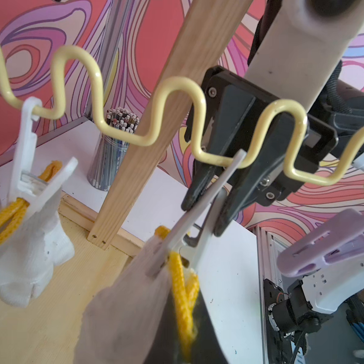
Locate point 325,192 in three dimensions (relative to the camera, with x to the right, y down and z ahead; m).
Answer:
(0.463, 0.031, 0.655)

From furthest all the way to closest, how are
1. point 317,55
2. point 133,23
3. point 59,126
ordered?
point 59,126 → point 133,23 → point 317,55

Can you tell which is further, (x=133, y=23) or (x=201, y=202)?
(x=133, y=23)

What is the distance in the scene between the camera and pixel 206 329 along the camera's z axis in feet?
0.222

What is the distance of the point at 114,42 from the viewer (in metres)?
0.575

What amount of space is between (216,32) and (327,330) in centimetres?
81.1

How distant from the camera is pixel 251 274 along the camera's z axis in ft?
2.000

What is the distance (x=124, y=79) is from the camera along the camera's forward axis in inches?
24.99

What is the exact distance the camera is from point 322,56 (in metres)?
0.118

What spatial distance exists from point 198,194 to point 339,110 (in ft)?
0.599

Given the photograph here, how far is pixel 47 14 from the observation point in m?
0.387

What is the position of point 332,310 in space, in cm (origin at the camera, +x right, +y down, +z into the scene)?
(32.7, 26.3, 44.4)

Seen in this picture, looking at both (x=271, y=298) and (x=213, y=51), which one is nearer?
(x=213, y=51)

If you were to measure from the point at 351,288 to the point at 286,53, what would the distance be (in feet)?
1.518

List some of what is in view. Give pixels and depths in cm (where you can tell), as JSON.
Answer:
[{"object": "glove", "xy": [126, 315]}, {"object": "white clip", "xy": [174, 240], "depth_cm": 10.6}, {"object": "wavy bar", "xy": [174, 85]}]

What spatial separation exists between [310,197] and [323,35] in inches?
26.64

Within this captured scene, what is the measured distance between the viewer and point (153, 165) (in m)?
0.289

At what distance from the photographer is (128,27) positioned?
0.558 m
